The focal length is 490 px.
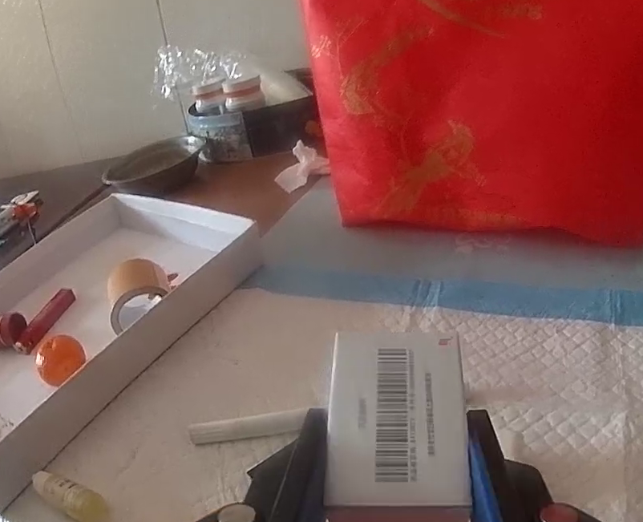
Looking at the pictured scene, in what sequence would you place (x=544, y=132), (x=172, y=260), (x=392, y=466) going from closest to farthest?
(x=392, y=466), (x=544, y=132), (x=172, y=260)

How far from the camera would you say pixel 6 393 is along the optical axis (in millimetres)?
341

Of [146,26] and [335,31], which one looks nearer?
[335,31]

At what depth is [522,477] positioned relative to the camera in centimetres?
8.5

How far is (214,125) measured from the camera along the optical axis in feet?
2.110

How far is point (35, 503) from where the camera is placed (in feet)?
0.816

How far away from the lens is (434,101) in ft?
1.081

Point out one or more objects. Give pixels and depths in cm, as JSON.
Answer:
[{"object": "white barcoded box", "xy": [398, 417], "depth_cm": 10.7}, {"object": "red gift bag", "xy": [475, 56], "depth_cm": 29.9}]

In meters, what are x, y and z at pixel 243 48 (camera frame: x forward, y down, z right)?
(0.865, -0.397, -0.157)

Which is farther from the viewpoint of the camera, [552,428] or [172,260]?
[172,260]

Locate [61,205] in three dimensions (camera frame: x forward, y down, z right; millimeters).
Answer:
(910, -118, -536)

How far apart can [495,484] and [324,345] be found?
24.2 centimetres

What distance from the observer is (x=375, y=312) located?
34.0 centimetres

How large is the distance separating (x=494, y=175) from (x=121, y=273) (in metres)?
0.284

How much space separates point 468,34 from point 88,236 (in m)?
0.446

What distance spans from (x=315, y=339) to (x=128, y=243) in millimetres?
285

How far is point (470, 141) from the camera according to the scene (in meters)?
0.333

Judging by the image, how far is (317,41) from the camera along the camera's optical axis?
0.348 m
